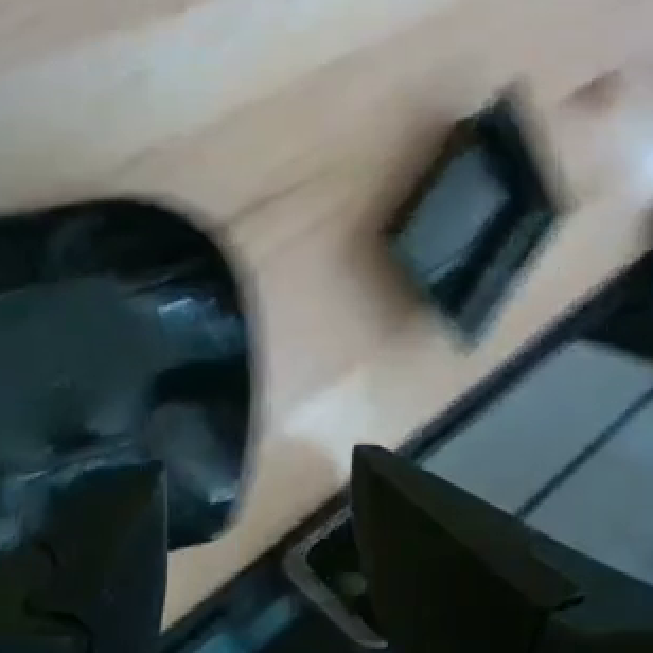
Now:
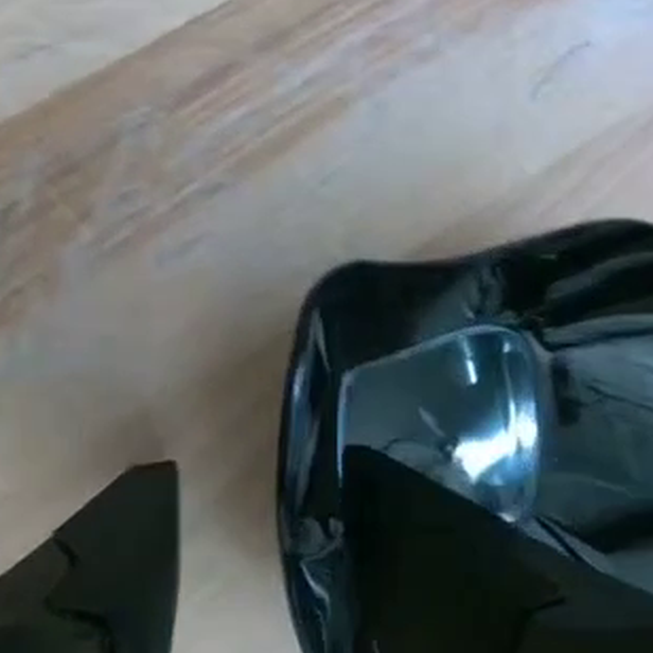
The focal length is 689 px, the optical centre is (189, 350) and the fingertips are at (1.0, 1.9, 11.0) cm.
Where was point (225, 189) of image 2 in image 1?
out of view
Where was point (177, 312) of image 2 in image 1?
out of view
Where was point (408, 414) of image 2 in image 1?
[21, 349]
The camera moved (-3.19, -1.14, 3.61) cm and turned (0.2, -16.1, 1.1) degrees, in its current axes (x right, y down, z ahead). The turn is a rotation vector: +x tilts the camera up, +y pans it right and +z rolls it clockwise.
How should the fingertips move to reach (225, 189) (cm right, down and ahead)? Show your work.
Same point in image 1: out of view, so can't triangulate
Depth ≈ 9.7 cm
Right of the camera = (x − centre x) × depth ÷ focal length = (225 − 189) × 9.7 ÷ 689 = 0.5 cm
Down from the camera = (y − centre y) × depth ÷ focal length = (189 − 350) × 9.7 ÷ 689 = -2.3 cm
From the fingertips = (right, down, depth) − fingertips = (0.5, -2.3, 9.7) − (1.0, 1.9, 11.0) = (-0.5, -4.2, -1.3) cm
If I closed now, would that point be between the fingertips? no
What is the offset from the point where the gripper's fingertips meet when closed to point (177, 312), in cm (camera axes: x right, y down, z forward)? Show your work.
Same point in image 1: out of view, so can't triangulate
Depth ≈ 10.1 cm
Right of the camera = (x − centre x) × depth ÷ focal length = (177 − 189) × 10.1 ÷ 689 = -0.2 cm
Down from the camera = (y − centre y) × depth ÷ focal length = (312 − 350) × 10.1 ÷ 689 = -0.6 cm
From the fingertips = (right, down, depth) − fingertips = (-0.2, -0.6, 10.1) − (1.0, 1.9, 11.0) = (-1.2, -2.5, -0.9) cm
If I closed now, would that point be between the fingertips? no
